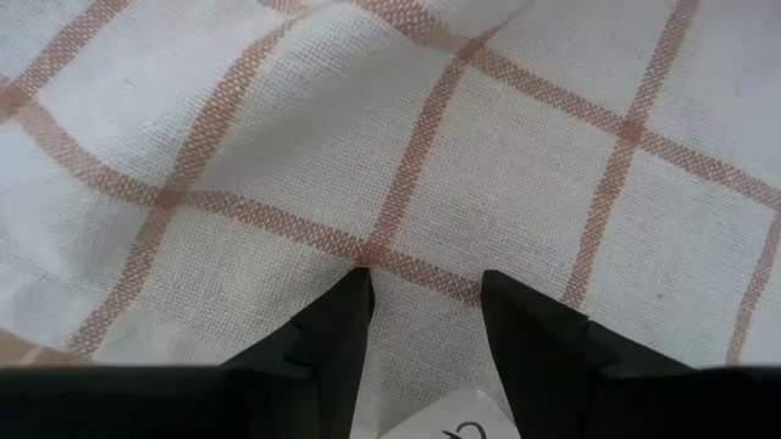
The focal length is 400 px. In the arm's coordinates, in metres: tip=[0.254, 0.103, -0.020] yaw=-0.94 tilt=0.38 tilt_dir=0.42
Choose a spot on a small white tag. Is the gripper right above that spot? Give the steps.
Small white tag: at (469, 420)
Spot straight below the gripper: (430, 293)
Gap right in the image: about 0.010 m
Gap up in the image: about -0.035 m
Image right, in the arm's axes = (cos(yaw), sin(yaw)) = (cos(-0.94), sin(-0.94)) = (0.590, -0.808)
Image up, in the arm's axes = (-sin(yaw), cos(yaw)) = (0.808, 0.590)
Move = gap right * image right + gap up * image up = 0.010 * (0.590, -0.808) + (-0.035) * (0.808, 0.590) = (-0.022, -0.029) m
New position = tip + move = (0.254, 0.103) + (-0.022, -0.029) = (0.232, 0.074) m
Length of the move = sqrt((-0.022)^2 + (-0.029)^2) = 0.036 m
Lined up (within 0.02 m)? 0.036 >= 0.02, so no
